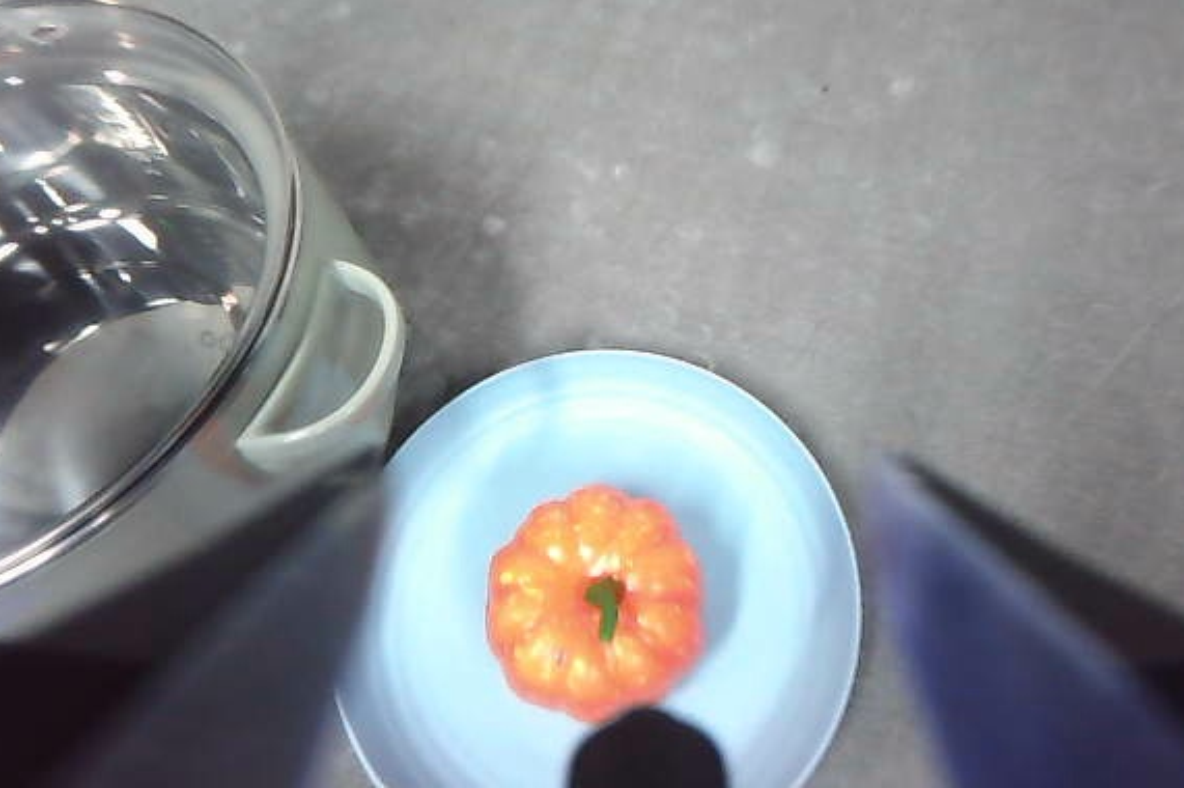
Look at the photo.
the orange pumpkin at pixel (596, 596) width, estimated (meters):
0.07
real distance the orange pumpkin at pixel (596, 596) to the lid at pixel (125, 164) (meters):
0.26
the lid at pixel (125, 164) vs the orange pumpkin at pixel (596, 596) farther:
lid
